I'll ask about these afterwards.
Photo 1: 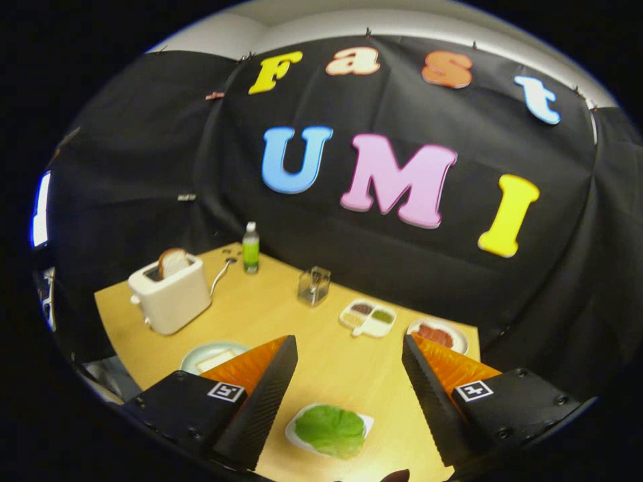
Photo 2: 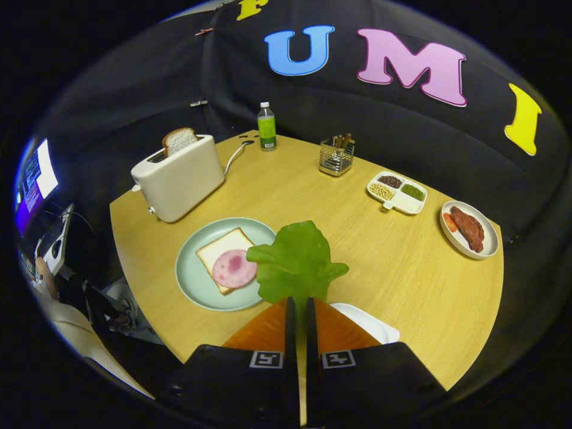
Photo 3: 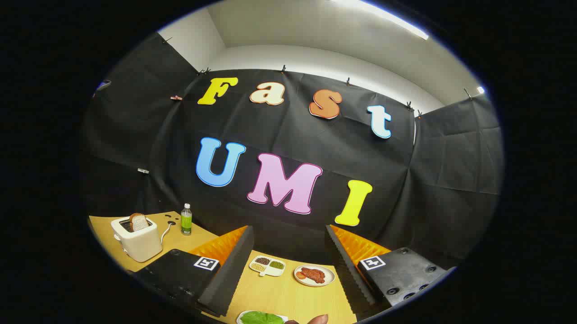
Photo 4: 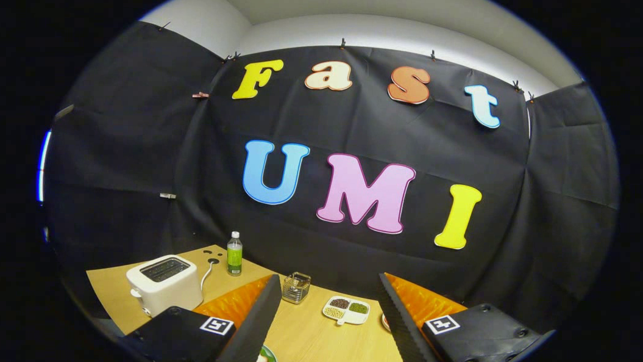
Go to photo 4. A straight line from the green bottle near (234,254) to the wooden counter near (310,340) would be 46.6 centimetres long.
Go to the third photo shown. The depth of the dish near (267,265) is 52.7 centimetres.
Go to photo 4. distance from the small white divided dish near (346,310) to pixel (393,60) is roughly 121.7 centimetres
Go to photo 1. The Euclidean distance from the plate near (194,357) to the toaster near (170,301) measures 16.2 centimetres.
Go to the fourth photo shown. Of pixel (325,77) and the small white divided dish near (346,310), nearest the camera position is the small white divided dish near (346,310).
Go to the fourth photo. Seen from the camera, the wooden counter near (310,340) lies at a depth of 37.0 centimetres.
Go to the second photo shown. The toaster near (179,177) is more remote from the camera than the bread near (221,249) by 6.4 centimetres.
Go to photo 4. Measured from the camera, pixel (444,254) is 63.3 centimetres away.
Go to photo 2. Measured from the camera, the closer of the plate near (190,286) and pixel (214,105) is the plate near (190,286).
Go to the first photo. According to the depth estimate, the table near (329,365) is 43.0 centimetres from the camera.
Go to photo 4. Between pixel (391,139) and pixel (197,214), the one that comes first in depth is pixel (391,139).
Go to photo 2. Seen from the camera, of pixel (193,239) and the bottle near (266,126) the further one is the bottle near (266,126).
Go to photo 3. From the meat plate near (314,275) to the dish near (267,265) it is 21.7 centimetres.
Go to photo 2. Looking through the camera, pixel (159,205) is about 39.2 centimetres away.
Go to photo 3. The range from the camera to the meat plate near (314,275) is 48.5 centimetres.
